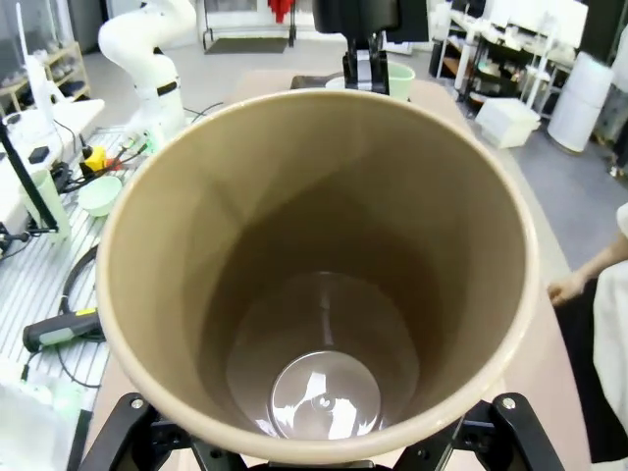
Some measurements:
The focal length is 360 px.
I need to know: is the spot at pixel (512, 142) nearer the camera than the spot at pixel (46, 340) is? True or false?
False
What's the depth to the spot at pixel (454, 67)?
9.3 feet
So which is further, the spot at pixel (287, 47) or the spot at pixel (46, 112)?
The spot at pixel (287, 47)
